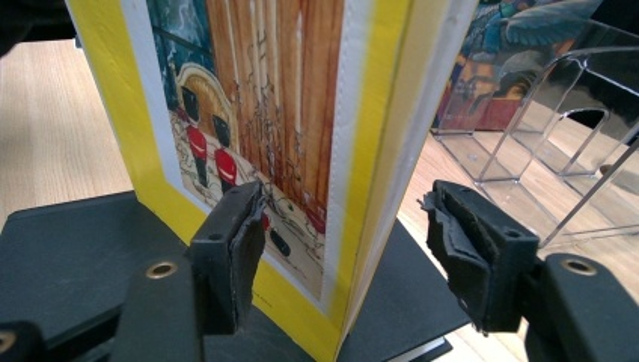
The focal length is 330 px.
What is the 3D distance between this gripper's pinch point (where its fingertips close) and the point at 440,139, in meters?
0.278

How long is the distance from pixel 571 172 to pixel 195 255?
0.383 meters

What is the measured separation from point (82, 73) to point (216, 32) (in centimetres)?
40.4

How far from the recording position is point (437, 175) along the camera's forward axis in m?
0.308

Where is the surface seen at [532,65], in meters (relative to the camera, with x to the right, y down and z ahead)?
(0.223, -0.120, 0.339)

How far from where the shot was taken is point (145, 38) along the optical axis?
0.098 metres

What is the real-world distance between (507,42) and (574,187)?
15.5cm

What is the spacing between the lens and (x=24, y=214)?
0.175 m

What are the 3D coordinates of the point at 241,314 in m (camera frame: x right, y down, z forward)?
(-0.017, 0.030, 0.073)

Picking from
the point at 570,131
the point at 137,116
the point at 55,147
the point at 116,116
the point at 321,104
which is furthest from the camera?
the point at 570,131

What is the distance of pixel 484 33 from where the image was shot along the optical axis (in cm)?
31.2

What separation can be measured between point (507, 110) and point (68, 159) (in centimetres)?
43.9

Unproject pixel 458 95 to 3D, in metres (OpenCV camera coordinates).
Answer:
(0.150, -0.091, 0.350)

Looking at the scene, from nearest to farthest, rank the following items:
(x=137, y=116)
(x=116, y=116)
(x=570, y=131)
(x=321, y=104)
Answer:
(x=321, y=104), (x=137, y=116), (x=116, y=116), (x=570, y=131)

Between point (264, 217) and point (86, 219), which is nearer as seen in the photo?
point (264, 217)

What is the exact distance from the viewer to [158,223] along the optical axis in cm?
18.2

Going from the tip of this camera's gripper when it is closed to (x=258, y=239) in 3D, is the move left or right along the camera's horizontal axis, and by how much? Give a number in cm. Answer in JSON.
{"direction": "left", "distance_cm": 2.4}

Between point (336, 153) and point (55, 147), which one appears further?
point (55, 147)

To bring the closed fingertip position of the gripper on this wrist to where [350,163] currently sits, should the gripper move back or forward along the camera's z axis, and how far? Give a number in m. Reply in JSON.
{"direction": "back", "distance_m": 0.032}

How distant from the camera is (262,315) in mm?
149

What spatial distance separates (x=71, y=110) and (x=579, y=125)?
594 millimetres

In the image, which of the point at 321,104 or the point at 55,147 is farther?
the point at 55,147

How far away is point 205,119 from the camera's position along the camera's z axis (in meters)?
0.097

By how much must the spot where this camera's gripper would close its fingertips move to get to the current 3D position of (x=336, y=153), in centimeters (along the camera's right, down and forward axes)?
(-0.4, -1.3, -3.1)

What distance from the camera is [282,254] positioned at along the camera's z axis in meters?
0.100

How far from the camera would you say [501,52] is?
1.066ft

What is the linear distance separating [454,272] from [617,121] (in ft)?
1.017
